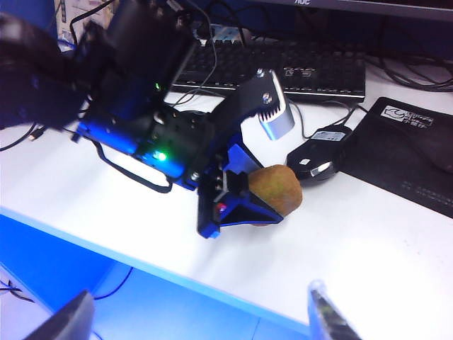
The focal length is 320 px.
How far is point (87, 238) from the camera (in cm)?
39.1
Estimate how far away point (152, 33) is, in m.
0.218
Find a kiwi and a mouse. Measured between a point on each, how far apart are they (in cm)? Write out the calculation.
Kiwi: at (280, 188), depth ≈ 32.7 cm
Mouse: at (318, 151), depth ≈ 41.7 cm
Gap in the image plane ≈ 7.6 cm
Depth gap = 41.7 − 32.7 = 9.0 cm
Straight-line distance = √(gap in the image plane² + depth gap²) = √(7.6² + 9.0²) = 11.8 cm
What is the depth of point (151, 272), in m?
0.372
